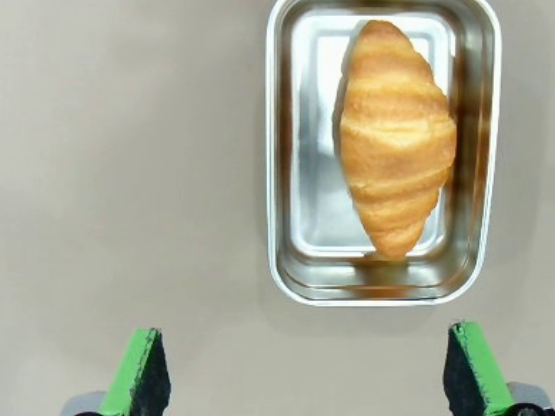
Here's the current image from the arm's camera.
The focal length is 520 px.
Is the surface at (434, 136) set back farther from the camera than the surface at (40, 288)? True or false?
Answer: False.
Camera-to-surface at (161, 171) range, in metres? No need to be exact.
Answer: Approximately 0.34 m.
What distance is there between the surface at (434, 136) and the surface at (246, 177), in metres? No need to be exact.
Answer: Approximately 0.12 m.
How far is the surface at (230, 171) away from the surface at (40, 288), in metres? No need to be exact.
Answer: Approximately 0.18 m.
Tell me the distance from the viewpoint to the surface at (230, 171). Use metres. No need to be exact.
Answer: Approximately 0.33 m.
depth of the surface at (246, 177)
Use metres. No need to be exact.
Answer: Approximately 0.34 m.
Looking at this photo, what's the depth of the surface at (131, 167), in metres? No need to be exact.
Answer: Approximately 0.34 m.
Looking at this photo, what's the depth of the surface at (540, 13), in metres? No need to be exact.
Answer: Approximately 0.29 m.
